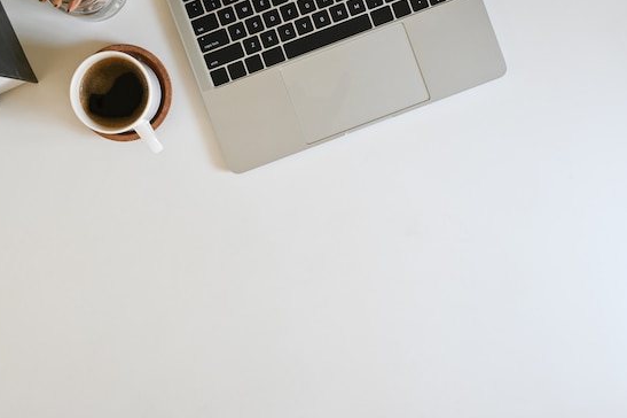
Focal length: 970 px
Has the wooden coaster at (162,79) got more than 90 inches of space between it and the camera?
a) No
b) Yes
a) No
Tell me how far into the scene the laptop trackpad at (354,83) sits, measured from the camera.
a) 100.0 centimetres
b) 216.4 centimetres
a) 100.0 centimetres
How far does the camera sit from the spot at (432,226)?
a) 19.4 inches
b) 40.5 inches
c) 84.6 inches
b) 40.5 inches
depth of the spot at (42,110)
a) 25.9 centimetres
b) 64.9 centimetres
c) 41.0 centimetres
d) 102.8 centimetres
d) 102.8 centimetres
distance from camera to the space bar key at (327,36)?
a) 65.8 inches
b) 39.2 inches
b) 39.2 inches
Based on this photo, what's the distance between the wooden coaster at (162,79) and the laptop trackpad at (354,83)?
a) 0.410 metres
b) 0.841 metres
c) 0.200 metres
c) 0.200 metres
